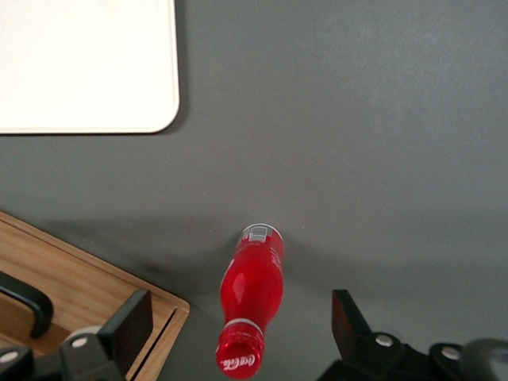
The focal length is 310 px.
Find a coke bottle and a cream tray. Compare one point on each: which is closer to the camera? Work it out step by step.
Coke bottle: at (252, 302), depth ≈ 21.1 cm
Cream tray: at (83, 63), depth ≈ 32.5 cm
Depths: 21.1 < 32.5
Closer: coke bottle
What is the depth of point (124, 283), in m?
0.329
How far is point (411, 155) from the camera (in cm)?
33.3
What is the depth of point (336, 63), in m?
0.318
